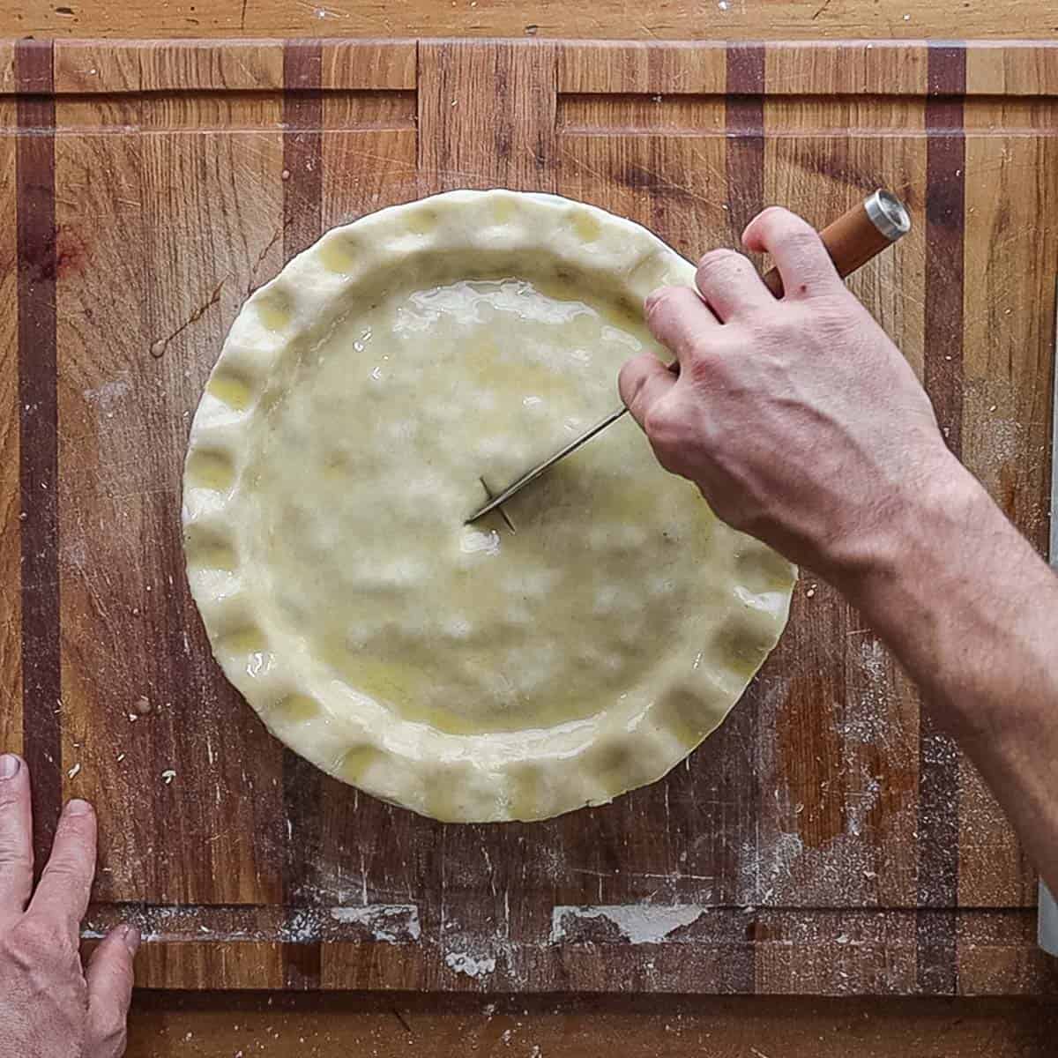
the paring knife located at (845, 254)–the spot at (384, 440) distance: 21.3 centimeters.
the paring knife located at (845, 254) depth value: 70.5 centimeters.
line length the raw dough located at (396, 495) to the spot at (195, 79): 22.1 centimeters.
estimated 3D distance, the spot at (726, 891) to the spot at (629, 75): 37.5 centimeters.
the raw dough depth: 80.1 centimeters.
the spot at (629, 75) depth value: 86.0 centimeters.
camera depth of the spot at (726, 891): 87.4 centimeters.
